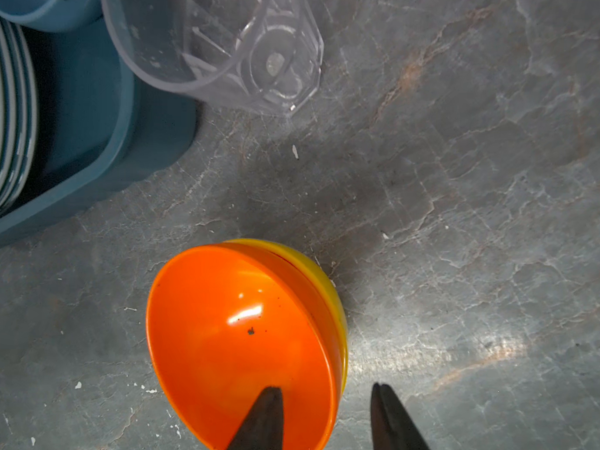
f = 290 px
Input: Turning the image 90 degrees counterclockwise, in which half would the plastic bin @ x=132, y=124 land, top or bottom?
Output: Bottom.
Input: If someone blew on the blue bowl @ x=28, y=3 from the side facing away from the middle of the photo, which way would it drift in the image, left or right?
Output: Right.
